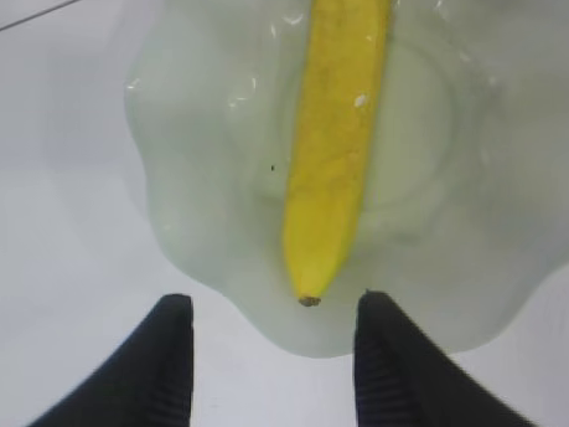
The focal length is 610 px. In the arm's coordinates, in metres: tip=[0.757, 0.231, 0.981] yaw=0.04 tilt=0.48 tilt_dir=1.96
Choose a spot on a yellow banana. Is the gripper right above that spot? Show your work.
Yellow banana: pixel (337, 112)
Going straight down, the gripper lands at: (329, 274)
Error right in the image ≈ 0.004 m
Error up in the image ≈ 0.076 m
Image right, in the arm's axes = (cos(yaw), sin(yaw)) = (cos(0.04), sin(0.04)) = (0.999, 0.040)
Image up, in the arm's axes = (-sin(yaw), cos(yaw)) = (-0.040, 0.999)
Move = error right × image right + error up × image up = 0.004 × (0.999, 0.040) + 0.076 × (-0.040, 0.999) = (0.001, 0.076) m
Target = tip + move = (0.757, 0.231) + (0.001, 0.076) = (0.758, 0.307) m
Length of the move = √(0.001² + 0.076²) = 0.076 m
Lined up (within 0.02 m)? 0.076 ≥ 0.02, so no
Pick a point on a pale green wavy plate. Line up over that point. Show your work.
Pale green wavy plate: pixel (510, 147)
Going straight down, the gripper lands at: (329, 274)
Error right in the image ≈ 0.083 m
Error up in the image ≈ 0.061 m
Image right, in the arm's axes = (cos(yaw), sin(yaw)) = (cos(0.04), sin(0.04)) = (0.999, 0.040)
Image up, in the arm's axes = (-sin(yaw), cos(yaw)) = (-0.040, 0.999)
Move = error right × image right + error up × image up = 0.083 × (0.999, 0.040) + 0.061 × (-0.040, 0.999) = (0.080, 0.064) m
Target = tip + move = (0.757, 0.231) + (0.080, 0.064) = (0.837, 0.295) m
Length of the move = √(0.080² + 0.064²) = 0.102 m
Lined up to begin with (within 0.02 m)? 0.102 ≥ 0.02, so no
